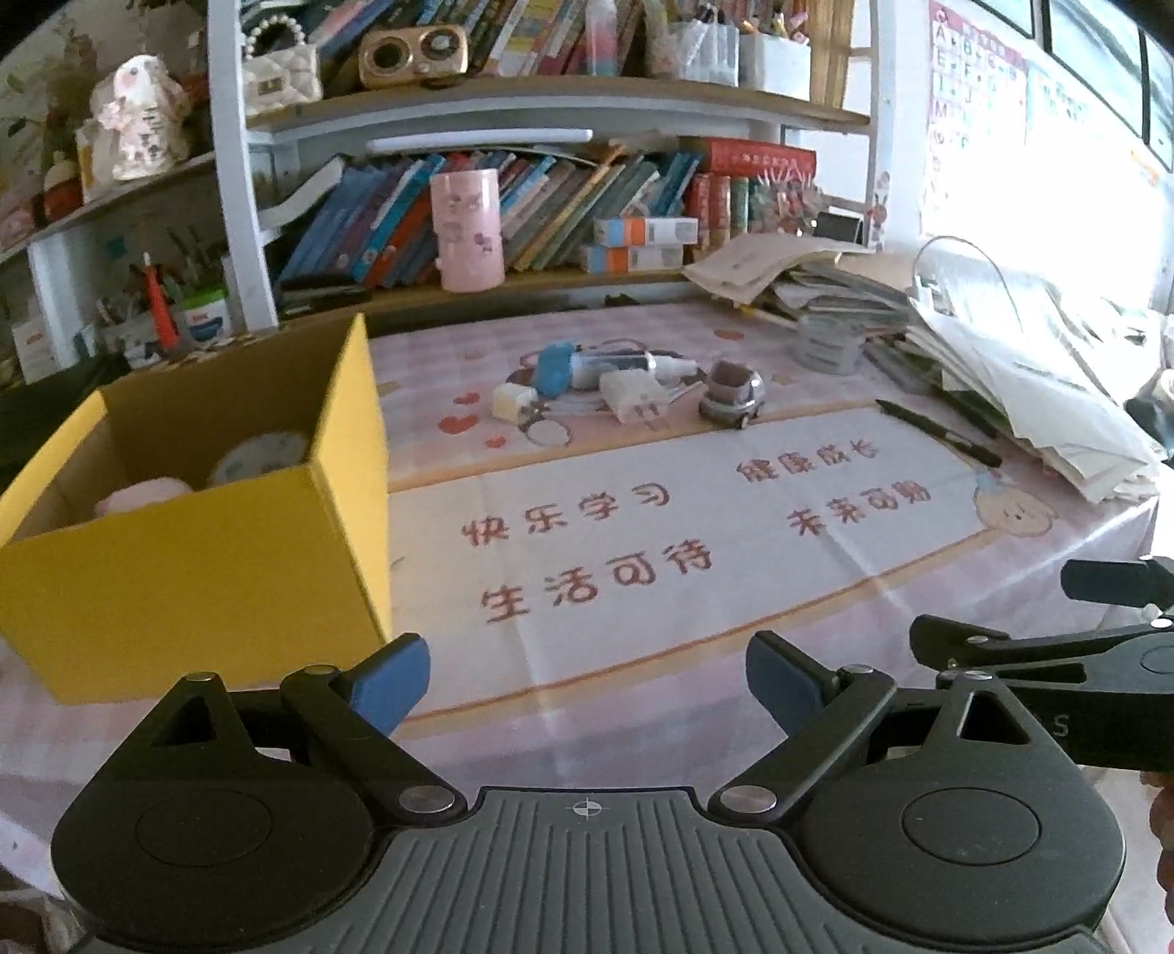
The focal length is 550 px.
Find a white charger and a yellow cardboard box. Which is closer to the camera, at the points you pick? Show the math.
White charger: at (632, 392), depth ≈ 43.1 cm
Yellow cardboard box: at (205, 557), depth ≈ 18.0 cm
Compare the depths: 18.0 < 43.1
Closer: yellow cardboard box
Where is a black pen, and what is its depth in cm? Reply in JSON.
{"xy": [939, 434], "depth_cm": 42.7}
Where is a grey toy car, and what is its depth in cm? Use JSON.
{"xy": [732, 392], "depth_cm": 41.4}
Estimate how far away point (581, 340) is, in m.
0.600
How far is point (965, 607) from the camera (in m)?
0.269
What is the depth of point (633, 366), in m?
0.477
